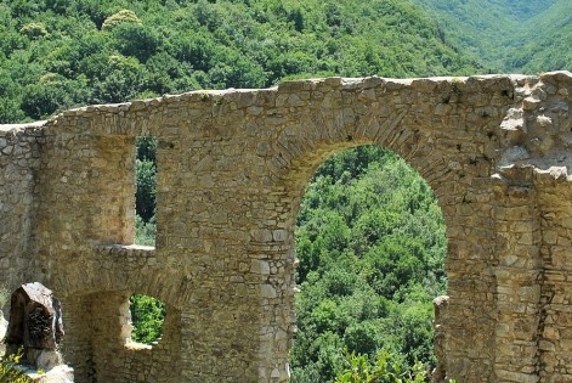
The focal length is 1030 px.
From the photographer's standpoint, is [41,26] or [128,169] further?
[41,26]

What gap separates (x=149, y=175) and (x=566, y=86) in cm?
1731

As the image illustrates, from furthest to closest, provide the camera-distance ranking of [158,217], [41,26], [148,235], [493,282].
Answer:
1. [41,26]
2. [148,235]
3. [158,217]
4. [493,282]

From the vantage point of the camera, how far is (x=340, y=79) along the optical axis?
1148cm

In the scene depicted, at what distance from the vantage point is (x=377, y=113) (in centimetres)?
1128

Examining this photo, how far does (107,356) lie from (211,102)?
409cm

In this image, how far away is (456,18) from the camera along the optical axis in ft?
152

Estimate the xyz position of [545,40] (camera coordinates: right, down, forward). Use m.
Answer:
(9.84, -5.71, 38.90)

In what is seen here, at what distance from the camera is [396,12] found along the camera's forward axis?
118 feet

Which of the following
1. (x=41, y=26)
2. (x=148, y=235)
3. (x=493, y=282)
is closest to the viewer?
(x=493, y=282)

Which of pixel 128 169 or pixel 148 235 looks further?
pixel 148 235

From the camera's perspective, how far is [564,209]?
32.4ft

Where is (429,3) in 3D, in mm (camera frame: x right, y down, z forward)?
(6592, -8656, 47021)

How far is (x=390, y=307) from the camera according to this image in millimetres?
20357

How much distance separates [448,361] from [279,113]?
339cm

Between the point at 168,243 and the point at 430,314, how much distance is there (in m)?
8.03

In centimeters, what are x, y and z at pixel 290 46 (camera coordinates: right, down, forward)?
(14, -426, 3015)

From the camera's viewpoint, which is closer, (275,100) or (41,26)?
(275,100)

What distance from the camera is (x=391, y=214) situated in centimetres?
2420

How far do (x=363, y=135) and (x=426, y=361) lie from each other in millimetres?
8358

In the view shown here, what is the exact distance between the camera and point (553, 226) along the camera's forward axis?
392 inches

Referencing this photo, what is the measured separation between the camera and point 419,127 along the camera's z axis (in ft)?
36.1

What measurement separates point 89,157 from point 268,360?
3.86m
